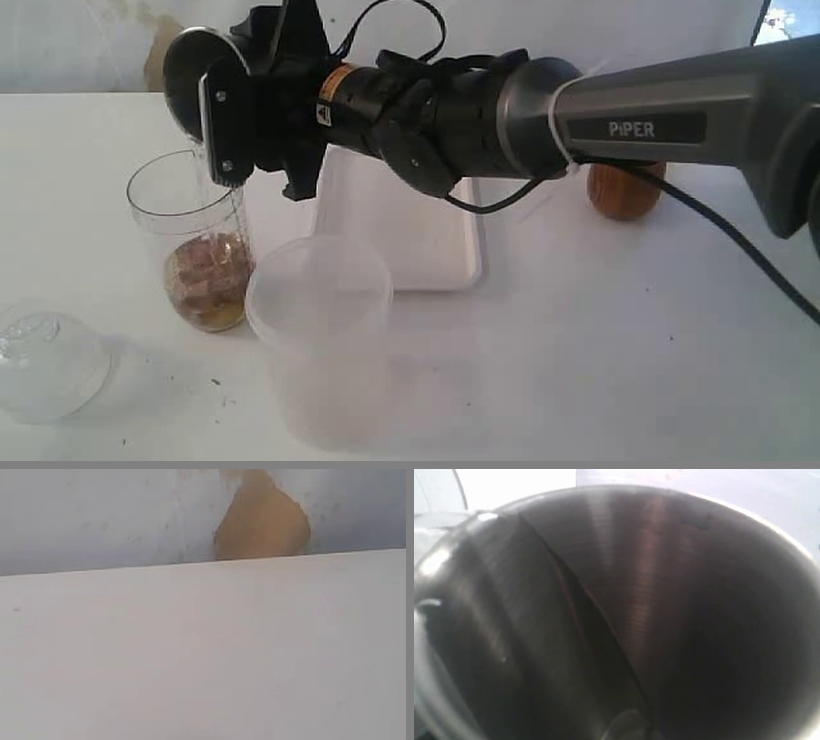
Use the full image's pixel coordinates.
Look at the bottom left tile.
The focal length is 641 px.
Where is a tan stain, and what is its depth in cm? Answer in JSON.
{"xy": [261, 519], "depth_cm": 69.4}
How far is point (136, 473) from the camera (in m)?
0.674
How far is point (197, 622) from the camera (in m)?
0.583
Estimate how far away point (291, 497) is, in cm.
67.9
